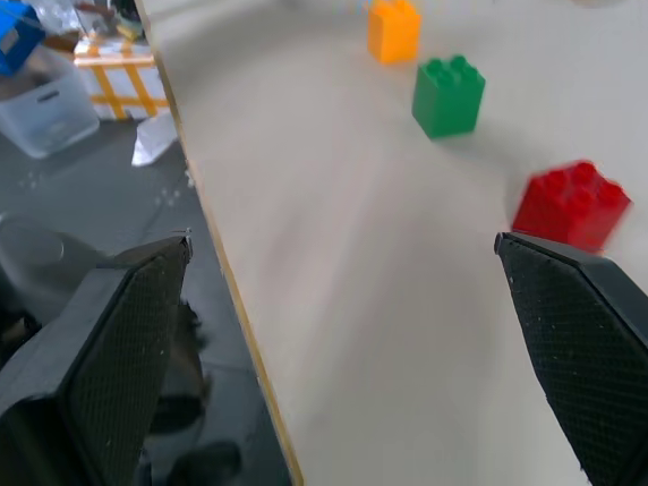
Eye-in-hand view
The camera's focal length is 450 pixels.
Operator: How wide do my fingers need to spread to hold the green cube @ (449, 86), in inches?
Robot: Around 1.7 inches
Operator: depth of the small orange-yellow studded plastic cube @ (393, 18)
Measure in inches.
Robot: Around 13.0 inches
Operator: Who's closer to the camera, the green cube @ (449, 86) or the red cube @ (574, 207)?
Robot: The red cube
